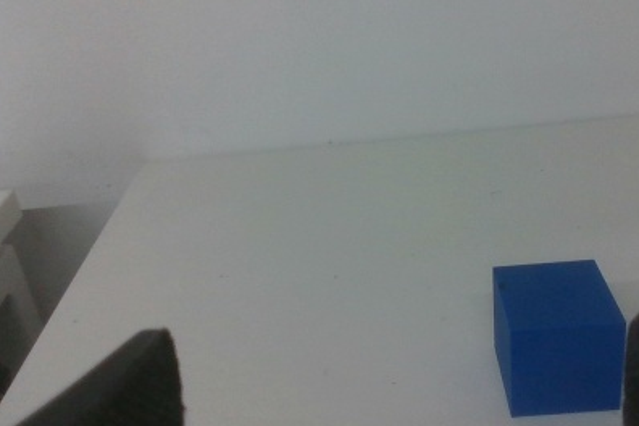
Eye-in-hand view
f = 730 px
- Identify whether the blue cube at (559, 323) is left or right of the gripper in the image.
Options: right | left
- right
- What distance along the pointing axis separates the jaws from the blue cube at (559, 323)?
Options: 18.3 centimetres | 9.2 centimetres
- 18.3 centimetres
